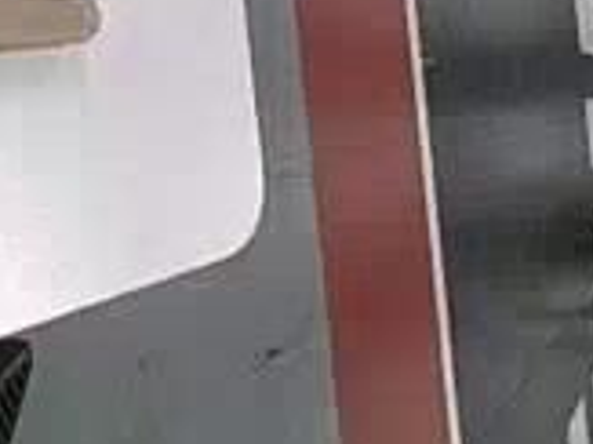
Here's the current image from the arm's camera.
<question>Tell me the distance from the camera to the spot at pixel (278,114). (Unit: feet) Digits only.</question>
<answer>6.5</answer>
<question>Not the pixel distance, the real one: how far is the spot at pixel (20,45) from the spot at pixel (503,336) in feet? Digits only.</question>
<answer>12.0</answer>
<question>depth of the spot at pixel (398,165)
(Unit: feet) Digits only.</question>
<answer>8.9</answer>
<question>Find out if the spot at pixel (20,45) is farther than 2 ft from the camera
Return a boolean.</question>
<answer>false</answer>
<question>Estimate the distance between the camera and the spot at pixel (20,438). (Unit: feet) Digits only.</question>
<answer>4.1</answer>
